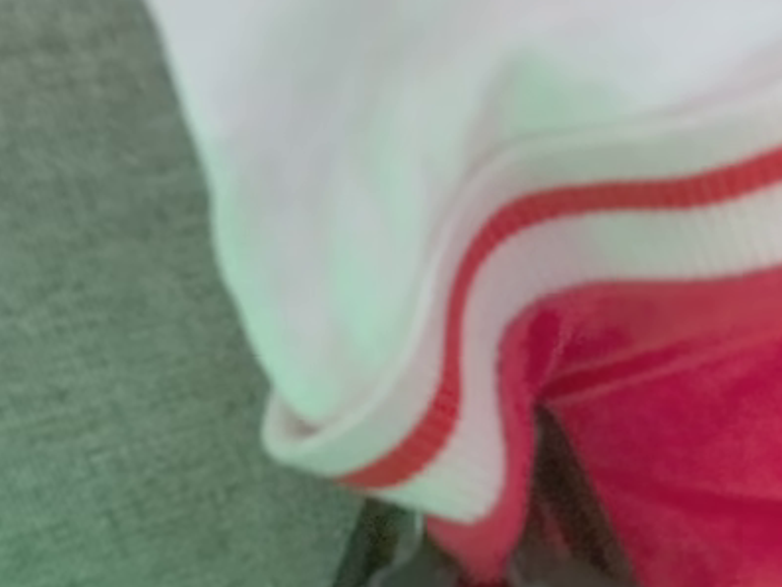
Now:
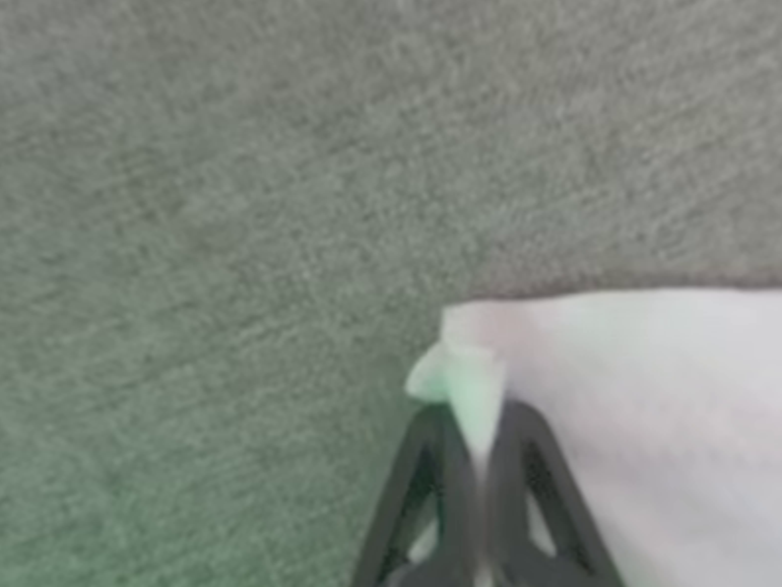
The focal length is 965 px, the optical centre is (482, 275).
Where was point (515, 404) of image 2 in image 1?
moved
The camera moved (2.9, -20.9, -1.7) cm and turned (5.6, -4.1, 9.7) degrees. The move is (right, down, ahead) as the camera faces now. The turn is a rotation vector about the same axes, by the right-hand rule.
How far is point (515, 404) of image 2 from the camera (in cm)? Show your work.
Match in image 1: it moved, so can't triangulate
Depth by eye ≈ 9.7 cm
